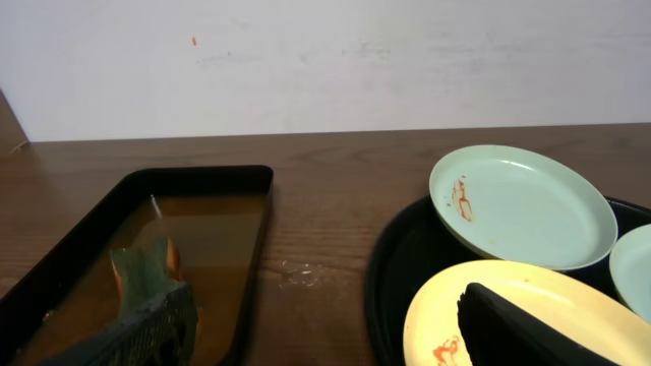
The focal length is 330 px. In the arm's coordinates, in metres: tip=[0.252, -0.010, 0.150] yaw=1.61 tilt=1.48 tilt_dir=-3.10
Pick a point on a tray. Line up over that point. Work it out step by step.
Tray: pixel (419, 249)
Going straight down, the gripper lands: below the picture
Error right in the picture ≈ 0.091 m
Error up in the picture ≈ 0.188 m
Picture right, in the arm's axes = (cos(yaw), sin(yaw)) = (cos(1.61), sin(1.61)) = (-0.039, 0.999)
Picture up, in the arm's axes = (-sin(yaw), cos(yaw)) = (-0.999, -0.039)
Move = error right × picture right + error up × picture up = 0.091 × (-0.039, 0.999) + 0.188 × (-0.999, -0.039) = (-0.191, 0.084) m
Goal = tip + move = (0.252, -0.010) + (-0.191, 0.084) = (0.061, 0.074) m
Distance to move = √((-0.191)² + 0.084²) = 0.209 m
Already lined up (within 0.02 m)? 0.209 ≥ 0.02, so no
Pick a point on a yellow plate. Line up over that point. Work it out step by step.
Yellow plate: pixel (577, 310)
Going straight down, the gripper lands: below the picture
Error right in the picture ≈ 0.196 m
Error up in the picture ≈ 0.105 m
Picture right, in the arm's axes = (cos(yaw), sin(yaw)) = (cos(1.61), sin(1.61)) = (-0.039, 0.999)
Picture up, in the arm's axes = (-sin(yaw), cos(yaw)) = (-0.999, -0.039)
Move = error right × picture right + error up × picture up = 0.196 × (-0.039, 0.999) + 0.105 × (-0.999, -0.039) = (-0.113, 0.192) m
Goal = tip + move = (0.252, -0.010) + (-0.113, 0.192) = (0.139, 0.182) m
Distance to move = √((-0.113)² + 0.192²) = 0.223 m
Already lined up (within 0.02 m)? 0.223 ≥ 0.02, so no
